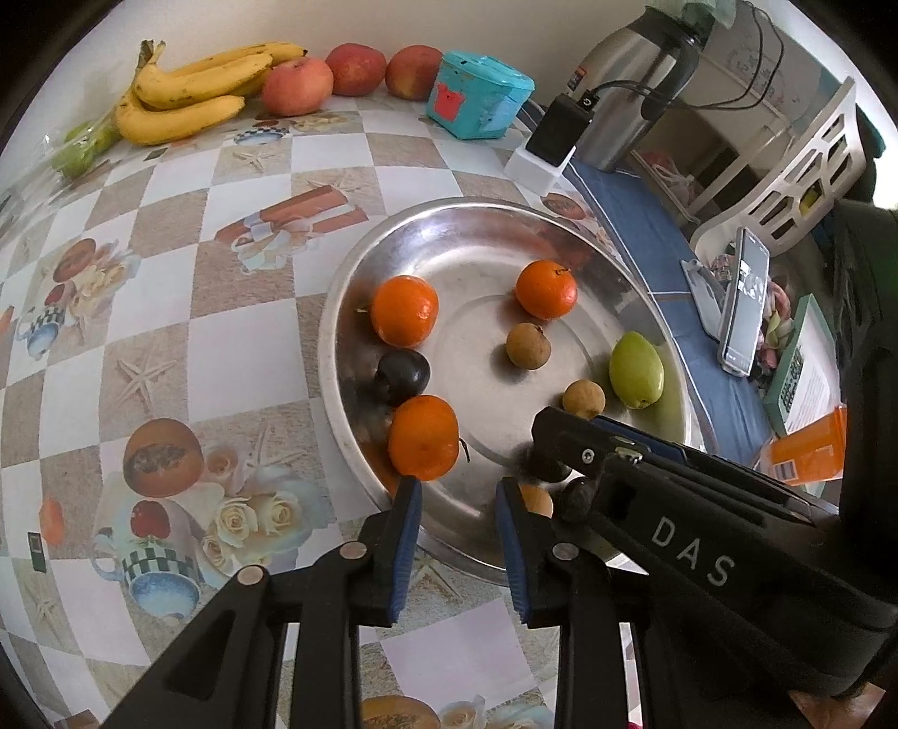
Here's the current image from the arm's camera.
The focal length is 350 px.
required jaw opening for the dark fruit seen at 403,370 (mm): 24
the dark fruit seen at 403,370/the small brown fruit seen at 528,347 farther from lens: small brown fruit
the small brown fruit seen at 528,347 width estimate (mm): 23
depth of the teal container (mm): 251
